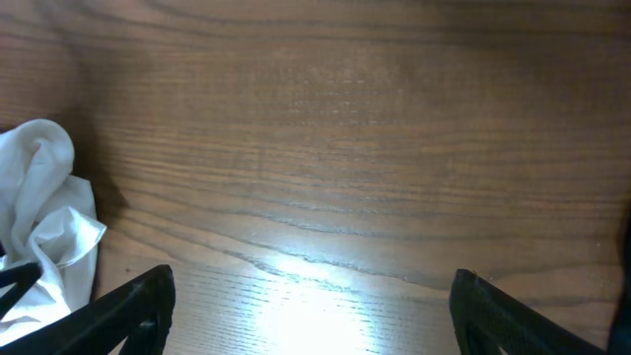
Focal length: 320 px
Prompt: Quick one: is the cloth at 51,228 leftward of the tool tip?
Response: Yes

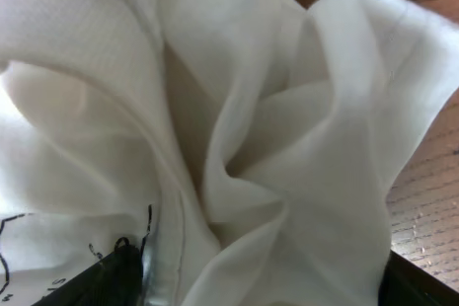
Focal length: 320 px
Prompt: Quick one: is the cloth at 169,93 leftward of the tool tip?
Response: Yes

